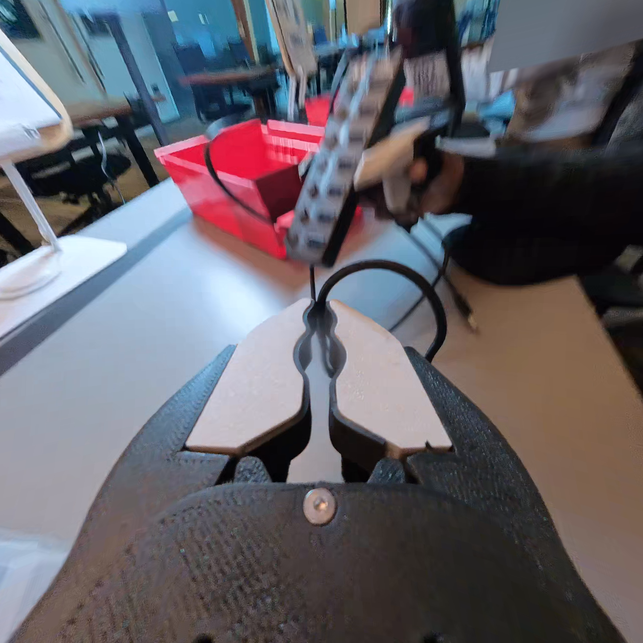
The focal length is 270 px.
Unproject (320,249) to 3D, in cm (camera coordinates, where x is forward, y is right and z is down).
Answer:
(21.4, -0.1, -5.7)

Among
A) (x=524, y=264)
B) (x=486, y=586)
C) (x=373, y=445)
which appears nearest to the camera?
(x=486, y=586)

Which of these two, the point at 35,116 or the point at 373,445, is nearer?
the point at 373,445

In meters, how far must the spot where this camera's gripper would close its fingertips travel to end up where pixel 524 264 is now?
0.271

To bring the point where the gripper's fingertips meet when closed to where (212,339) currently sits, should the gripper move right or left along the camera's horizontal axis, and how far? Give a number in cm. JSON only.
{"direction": "left", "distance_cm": 11.4}

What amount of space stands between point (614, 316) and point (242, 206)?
51.8cm

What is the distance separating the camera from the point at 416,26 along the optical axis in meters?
0.223

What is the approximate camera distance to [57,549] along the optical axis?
0.170 meters

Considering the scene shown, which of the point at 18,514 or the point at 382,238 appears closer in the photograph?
the point at 18,514

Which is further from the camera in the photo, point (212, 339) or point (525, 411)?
point (212, 339)

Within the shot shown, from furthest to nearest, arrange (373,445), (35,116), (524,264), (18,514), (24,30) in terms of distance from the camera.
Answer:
(24,30)
(35,116)
(524,264)
(18,514)
(373,445)

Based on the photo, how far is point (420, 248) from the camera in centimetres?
35.5

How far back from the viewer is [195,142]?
1.540 feet

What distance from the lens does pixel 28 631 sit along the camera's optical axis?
0.129 feet

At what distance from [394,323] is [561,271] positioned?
0.195 m

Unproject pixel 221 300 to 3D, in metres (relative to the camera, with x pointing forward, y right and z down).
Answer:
(0.325, -0.121, -0.025)

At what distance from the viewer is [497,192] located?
0.297 metres

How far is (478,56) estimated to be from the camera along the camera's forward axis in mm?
794

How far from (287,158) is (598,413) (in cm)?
57.0

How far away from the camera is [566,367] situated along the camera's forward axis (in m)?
0.226

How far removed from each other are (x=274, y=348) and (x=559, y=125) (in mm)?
1219

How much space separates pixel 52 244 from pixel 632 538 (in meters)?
0.694

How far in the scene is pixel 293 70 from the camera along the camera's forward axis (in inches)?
34.63

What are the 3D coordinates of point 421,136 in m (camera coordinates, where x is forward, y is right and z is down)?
(0.209, 0.077, -0.144)

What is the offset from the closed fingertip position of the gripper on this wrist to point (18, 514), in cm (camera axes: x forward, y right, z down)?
(4.1, -20.8, 14.2)

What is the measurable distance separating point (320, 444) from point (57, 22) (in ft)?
20.099

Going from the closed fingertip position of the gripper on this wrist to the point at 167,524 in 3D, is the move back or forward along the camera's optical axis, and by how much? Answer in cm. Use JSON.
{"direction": "back", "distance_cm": 9.7}
